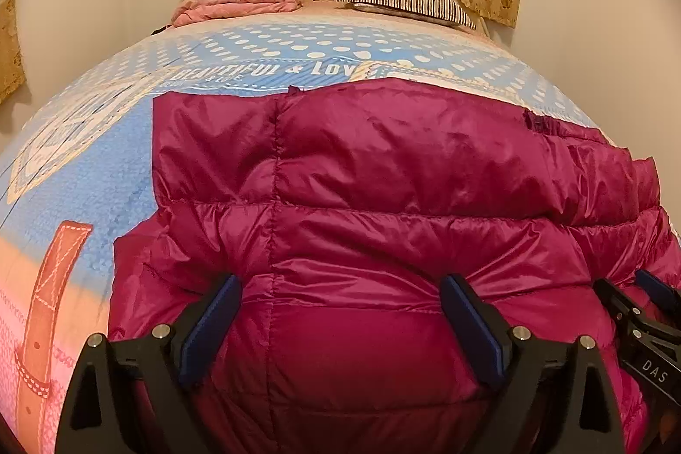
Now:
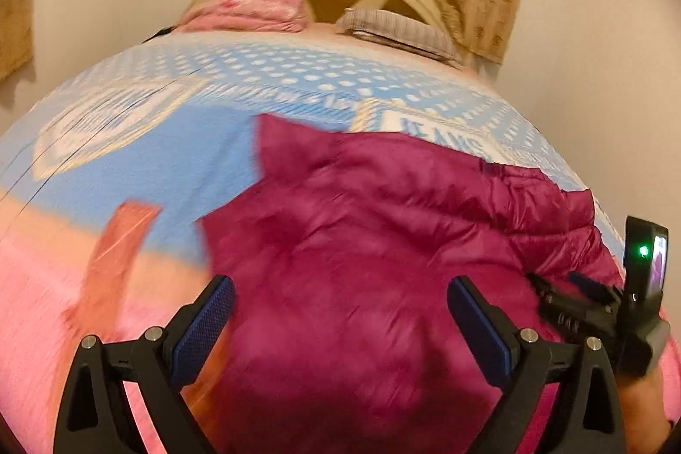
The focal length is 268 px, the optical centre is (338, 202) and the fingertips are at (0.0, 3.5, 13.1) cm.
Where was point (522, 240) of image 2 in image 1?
[592, 232]
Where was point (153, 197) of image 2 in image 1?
[88, 214]
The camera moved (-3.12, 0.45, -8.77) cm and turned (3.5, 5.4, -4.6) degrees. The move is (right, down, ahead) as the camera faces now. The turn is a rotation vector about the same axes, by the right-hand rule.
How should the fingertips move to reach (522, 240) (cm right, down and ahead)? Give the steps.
Match in image 1: (592, 232)
Lens distortion: too large to triangulate
Estimated depth ≈ 19.5 cm
Right of the camera ≈ 16.3 cm
Down from the camera ≈ 3.4 cm
Offset = (right, down, depth) - fingertips = (16.3, 3.4, 19.5) - (0.0, 3.5, 13.1) = (16.3, -0.1, 6.4) cm
Between the fingers? no
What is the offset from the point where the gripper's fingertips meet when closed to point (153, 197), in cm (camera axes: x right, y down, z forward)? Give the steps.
Match in image 1: (88, 214)
Lens distortion: too large to triangulate
Estimated depth ≈ 20.7 cm
Right of the camera ≈ -17.3 cm
Down from the camera ≈ -0.5 cm
Offset = (right, down, depth) - fingertips = (-17.3, -0.5, 20.7) - (0.0, 3.5, 13.1) = (-17.3, -4.0, 7.6) cm
Between the fingers? no
